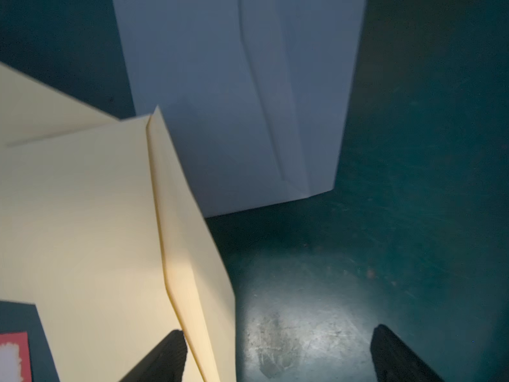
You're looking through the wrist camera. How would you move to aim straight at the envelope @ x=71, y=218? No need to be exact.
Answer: 0.14 meters to the left and 0.01 meters up
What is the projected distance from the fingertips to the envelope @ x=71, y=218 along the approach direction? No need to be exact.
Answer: 0.07 meters
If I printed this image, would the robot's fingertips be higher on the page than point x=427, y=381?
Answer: yes
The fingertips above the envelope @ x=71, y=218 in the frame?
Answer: no
